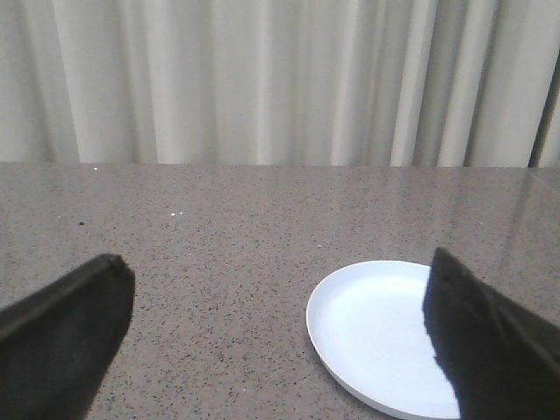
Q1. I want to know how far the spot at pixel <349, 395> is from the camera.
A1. Looks like 33.0 cm.

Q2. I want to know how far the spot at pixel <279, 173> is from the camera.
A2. Looks like 72.5 cm.

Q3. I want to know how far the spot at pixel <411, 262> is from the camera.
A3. Looks like 45.7 cm.

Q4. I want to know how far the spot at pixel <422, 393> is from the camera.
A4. Looks like 33.2 cm.

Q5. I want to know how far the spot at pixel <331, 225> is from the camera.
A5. Looks like 56.5 cm.

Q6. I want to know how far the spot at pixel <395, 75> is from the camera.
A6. Looks like 70.6 cm.

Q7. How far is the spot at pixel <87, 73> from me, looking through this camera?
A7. The camera is 69.1 cm from the spot at pixel <87, 73>.

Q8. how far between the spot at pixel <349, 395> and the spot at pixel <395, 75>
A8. About 52.7 cm apart.

